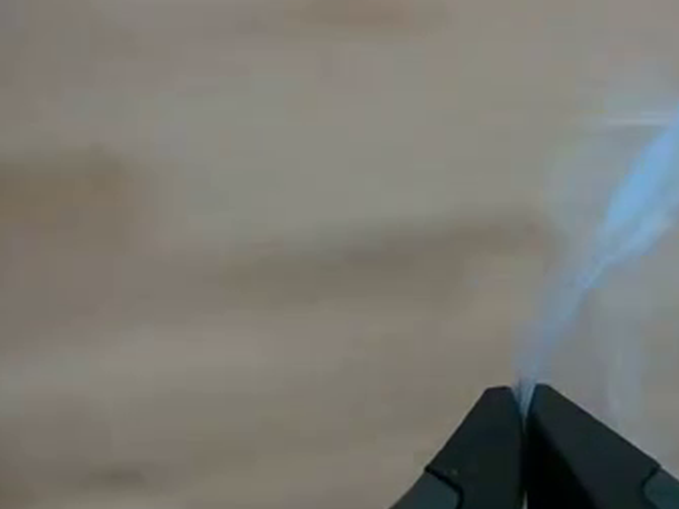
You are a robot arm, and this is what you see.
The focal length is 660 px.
the surface at 375,396 range from camera (cm) = 25.5
measured depth of the surface at 611,489 (cm) = 6.4
the surface at 260,220 camera depth (cm) = 25.6
